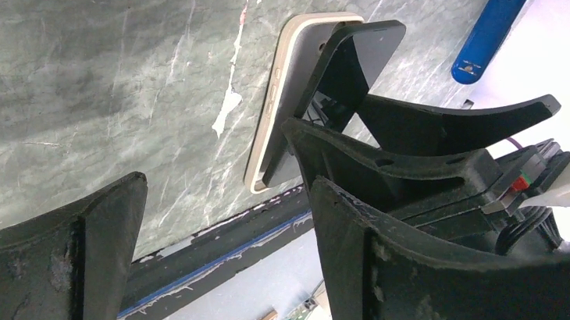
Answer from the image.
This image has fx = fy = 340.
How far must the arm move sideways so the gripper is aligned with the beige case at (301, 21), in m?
Right by 0.042 meters

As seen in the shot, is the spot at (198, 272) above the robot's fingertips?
No

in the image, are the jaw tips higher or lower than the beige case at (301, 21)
Lower

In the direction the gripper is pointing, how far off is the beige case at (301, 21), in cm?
Around 10.8 centimeters

